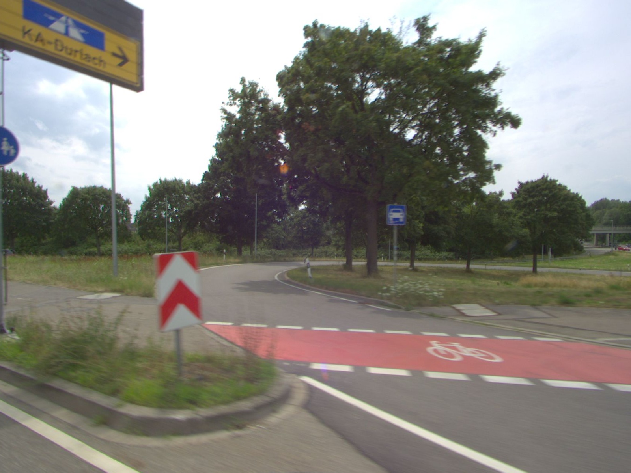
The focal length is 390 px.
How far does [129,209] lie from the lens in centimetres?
6045

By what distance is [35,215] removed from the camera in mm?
52293

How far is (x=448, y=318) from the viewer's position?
32.7 ft

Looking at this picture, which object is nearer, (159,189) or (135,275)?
(135,275)

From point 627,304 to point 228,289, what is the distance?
477 inches

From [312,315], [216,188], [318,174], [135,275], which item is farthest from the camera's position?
[216,188]

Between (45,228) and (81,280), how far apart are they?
2087 inches

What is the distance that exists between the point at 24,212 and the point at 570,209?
74595 mm

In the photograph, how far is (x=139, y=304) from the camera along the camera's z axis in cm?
944

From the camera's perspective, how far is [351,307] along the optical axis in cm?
1112

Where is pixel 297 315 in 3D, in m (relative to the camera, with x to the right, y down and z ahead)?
(-0.44, 1.82, 9.24)

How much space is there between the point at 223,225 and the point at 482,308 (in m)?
40.1

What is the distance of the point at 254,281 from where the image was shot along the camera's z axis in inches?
747

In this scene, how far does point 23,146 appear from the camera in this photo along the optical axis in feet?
19.3

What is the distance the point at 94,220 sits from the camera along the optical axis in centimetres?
5345

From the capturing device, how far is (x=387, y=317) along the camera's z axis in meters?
9.72

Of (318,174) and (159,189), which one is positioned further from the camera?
(159,189)

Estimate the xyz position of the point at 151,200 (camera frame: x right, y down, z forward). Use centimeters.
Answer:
(-2573, -535, 5981)

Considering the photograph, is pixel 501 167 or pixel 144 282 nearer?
pixel 144 282

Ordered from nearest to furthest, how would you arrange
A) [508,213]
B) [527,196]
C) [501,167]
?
[501,167] < [508,213] < [527,196]

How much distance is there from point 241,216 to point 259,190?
26.8 metres

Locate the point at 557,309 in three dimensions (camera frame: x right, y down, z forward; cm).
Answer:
(629, 184, 1036)

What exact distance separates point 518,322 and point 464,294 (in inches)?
145
